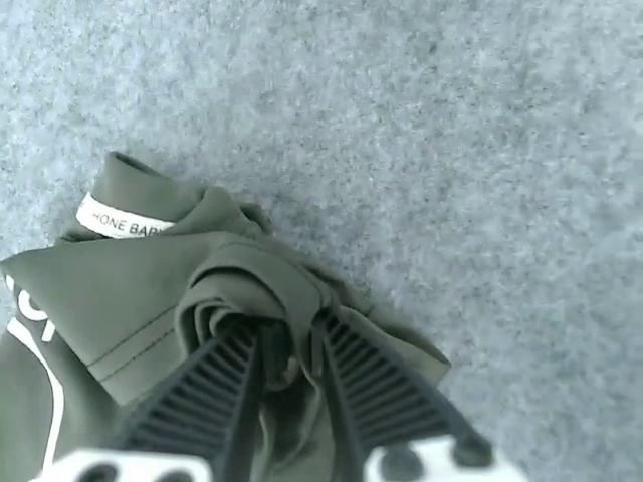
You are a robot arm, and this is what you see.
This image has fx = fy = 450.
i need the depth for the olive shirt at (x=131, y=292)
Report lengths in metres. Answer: The depth is 0.139 metres.
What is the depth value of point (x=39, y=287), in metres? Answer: It's about 0.143 metres away.
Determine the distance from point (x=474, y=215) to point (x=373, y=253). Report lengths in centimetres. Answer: Best guess: 4.1 centimetres.
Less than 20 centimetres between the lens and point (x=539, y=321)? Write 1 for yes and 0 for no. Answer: 1
